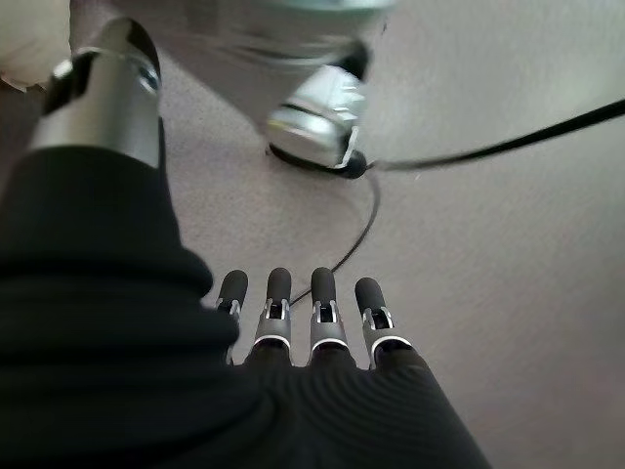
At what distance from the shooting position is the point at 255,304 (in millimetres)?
471

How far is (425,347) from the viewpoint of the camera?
0.445m

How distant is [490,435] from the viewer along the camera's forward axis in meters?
0.411

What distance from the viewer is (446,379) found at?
0.433 meters

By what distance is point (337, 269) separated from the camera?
1.579 ft

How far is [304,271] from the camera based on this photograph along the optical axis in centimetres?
48.1

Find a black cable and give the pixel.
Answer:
(518, 143)
